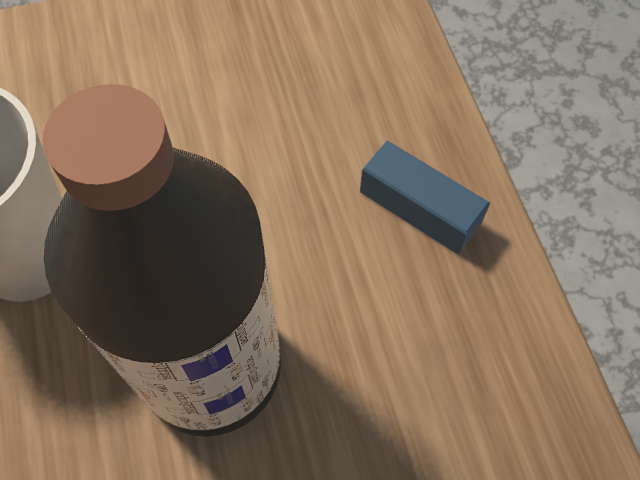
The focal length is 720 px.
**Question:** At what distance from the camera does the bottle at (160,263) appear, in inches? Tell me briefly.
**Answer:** I'd estimate 8.0 inches.

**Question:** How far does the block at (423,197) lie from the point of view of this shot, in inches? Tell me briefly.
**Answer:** It's 14.5 inches away.

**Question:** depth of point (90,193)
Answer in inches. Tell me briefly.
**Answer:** 7.0 inches from the camera.

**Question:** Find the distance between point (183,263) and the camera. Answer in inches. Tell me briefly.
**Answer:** It's 8.1 inches away.

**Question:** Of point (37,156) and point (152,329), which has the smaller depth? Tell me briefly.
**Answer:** Point (152,329) is closer.

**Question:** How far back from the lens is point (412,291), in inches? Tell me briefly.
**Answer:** Point (412,291) sits about 14.7 inches away.

